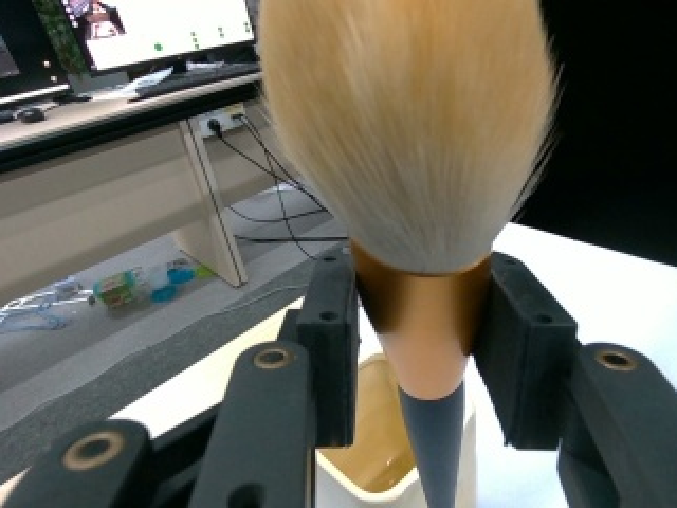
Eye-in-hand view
the surface at (x=210, y=49) or the tan bristles seen at (x=407, y=128) nearer camera: the tan bristles seen at (x=407, y=128)
